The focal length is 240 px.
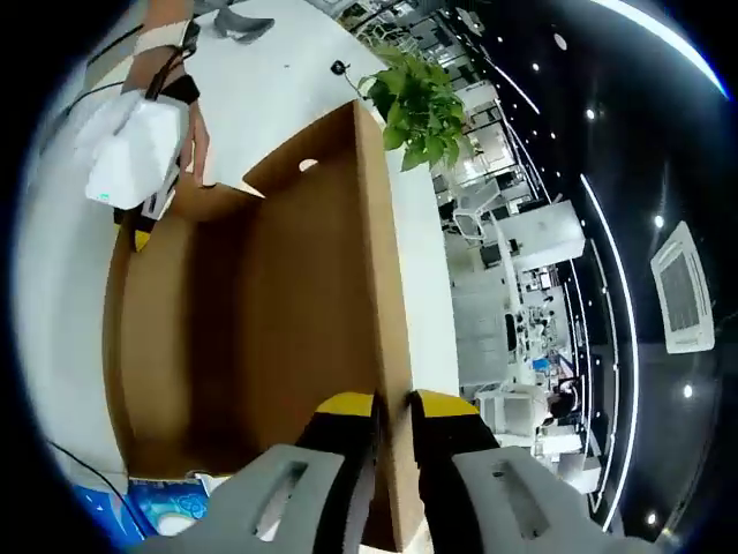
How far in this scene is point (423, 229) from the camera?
0.84 meters

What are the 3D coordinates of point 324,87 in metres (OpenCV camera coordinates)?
(-0.182, -0.602, 0.552)

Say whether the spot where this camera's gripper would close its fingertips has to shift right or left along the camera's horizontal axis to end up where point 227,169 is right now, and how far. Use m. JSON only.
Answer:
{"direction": "left", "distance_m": 0.256}

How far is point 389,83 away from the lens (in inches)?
15.28

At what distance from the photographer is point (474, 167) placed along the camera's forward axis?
4693mm

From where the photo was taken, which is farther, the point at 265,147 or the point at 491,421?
the point at 491,421

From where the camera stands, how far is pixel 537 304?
4690 mm

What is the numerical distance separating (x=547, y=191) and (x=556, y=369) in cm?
397.9

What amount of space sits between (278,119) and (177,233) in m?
0.35

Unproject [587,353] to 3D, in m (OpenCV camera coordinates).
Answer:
(4.496, 1.557, 3.807)

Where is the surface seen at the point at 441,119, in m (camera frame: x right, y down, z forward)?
(0.132, -0.378, 0.459)

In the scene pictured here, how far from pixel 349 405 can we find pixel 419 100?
58.8 cm

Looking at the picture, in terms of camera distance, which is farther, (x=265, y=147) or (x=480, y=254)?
(x=480, y=254)

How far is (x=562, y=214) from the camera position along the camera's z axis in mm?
4122

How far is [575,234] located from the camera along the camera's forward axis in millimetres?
3884

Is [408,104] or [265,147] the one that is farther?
[408,104]

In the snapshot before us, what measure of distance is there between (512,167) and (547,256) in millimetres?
2184

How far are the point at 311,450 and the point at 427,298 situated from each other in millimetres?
689

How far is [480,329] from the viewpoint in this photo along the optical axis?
104.7 cm

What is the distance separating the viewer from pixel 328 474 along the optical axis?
0.05 m

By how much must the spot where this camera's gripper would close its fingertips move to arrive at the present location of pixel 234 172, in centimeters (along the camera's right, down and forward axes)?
(-24.7, -23.0, 17.6)

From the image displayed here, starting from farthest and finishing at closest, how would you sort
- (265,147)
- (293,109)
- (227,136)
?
(293,109), (265,147), (227,136)

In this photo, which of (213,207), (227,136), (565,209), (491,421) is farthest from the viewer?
(565,209)

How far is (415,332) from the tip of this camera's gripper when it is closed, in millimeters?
513

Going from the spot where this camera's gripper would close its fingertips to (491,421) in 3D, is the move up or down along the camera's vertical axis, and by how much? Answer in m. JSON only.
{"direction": "down", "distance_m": 1.245}

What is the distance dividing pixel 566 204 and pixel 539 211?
2.380 feet

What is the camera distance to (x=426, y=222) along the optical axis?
0.87m
